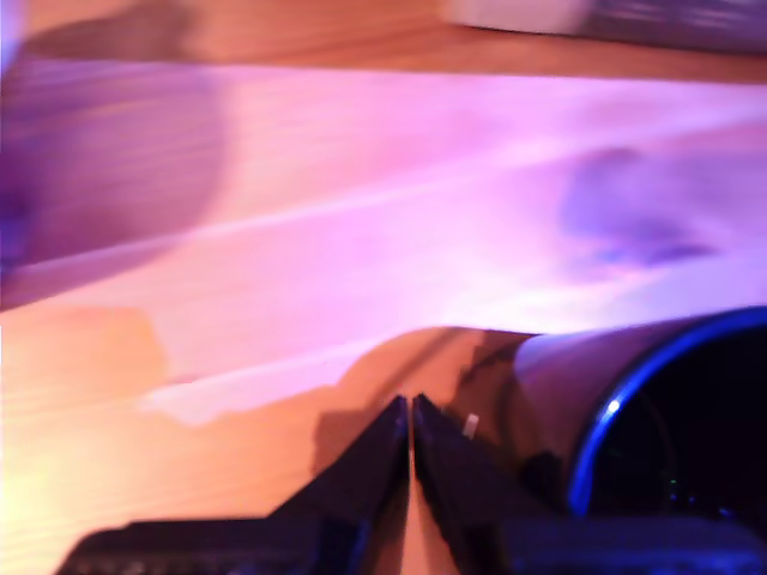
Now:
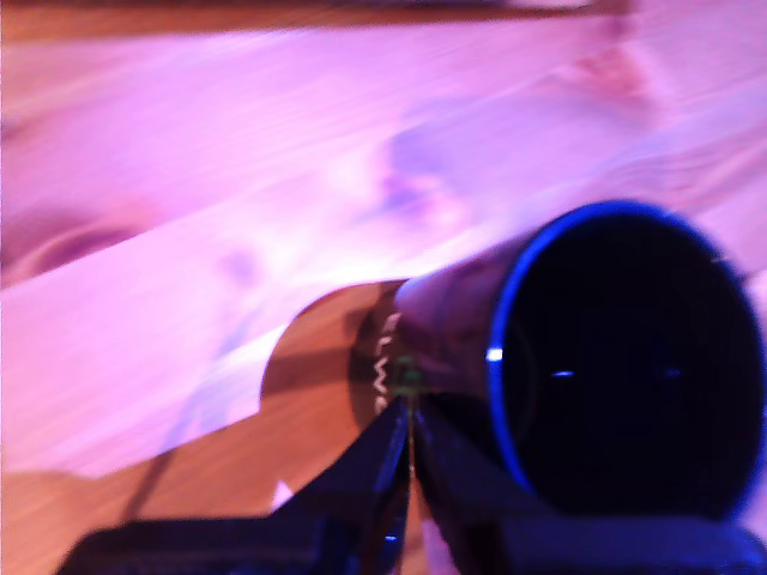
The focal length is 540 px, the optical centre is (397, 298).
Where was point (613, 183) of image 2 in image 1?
out of view
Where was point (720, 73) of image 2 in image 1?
out of view
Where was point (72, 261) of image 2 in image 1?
[663, 271]
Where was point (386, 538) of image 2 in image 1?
on the gripper
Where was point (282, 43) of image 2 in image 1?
out of view
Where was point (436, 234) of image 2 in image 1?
out of view
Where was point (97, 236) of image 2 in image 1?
[685, 254]
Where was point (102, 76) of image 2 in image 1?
[708, 117]
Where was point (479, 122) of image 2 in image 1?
out of view
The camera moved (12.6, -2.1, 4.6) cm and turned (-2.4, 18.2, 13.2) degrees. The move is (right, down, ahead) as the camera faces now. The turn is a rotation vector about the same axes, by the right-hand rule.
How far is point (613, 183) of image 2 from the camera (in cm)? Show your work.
Match in image 1: out of view, so can't triangulate
Estimated depth ≈ 25.8 cm
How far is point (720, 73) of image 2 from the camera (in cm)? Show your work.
Match in image 1: out of view, so can't triangulate
Estimated depth ≈ 29.9 cm
